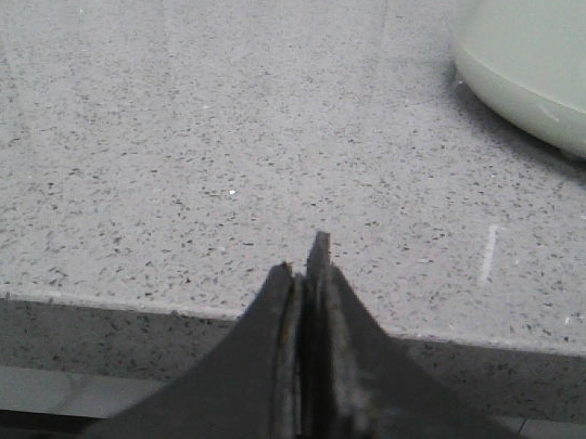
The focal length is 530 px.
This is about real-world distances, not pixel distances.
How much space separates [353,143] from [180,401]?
0.227 meters

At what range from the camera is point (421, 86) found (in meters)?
0.348

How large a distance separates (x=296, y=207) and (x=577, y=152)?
0.146 m

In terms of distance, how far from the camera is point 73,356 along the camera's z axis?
0.631ft

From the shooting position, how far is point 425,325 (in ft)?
0.593

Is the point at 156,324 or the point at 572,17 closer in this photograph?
the point at 156,324

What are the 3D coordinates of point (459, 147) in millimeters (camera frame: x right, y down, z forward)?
(90, -38, 282)

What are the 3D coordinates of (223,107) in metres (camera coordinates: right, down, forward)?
(-0.040, -0.064, 0.302)

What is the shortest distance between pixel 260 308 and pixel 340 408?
34mm

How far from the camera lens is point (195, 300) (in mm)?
184

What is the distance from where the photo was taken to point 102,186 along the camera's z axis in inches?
9.14

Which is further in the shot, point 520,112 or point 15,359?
point 520,112

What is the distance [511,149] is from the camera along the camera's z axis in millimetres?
285

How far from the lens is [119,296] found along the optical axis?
0.601 feet

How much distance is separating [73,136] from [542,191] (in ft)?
0.754

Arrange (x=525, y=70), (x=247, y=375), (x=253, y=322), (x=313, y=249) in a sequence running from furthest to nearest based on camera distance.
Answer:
(x=525, y=70), (x=313, y=249), (x=253, y=322), (x=247, y=375)

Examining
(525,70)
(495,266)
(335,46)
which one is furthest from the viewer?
(335,46)

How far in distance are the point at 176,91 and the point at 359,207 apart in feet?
0.482

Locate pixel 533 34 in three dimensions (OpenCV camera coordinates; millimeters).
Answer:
(115, -89, 247)

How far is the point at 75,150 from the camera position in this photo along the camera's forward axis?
0.836ft

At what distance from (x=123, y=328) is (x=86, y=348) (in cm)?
1.7

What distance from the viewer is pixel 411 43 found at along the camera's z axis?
0.418m

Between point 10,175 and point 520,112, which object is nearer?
point 10,175
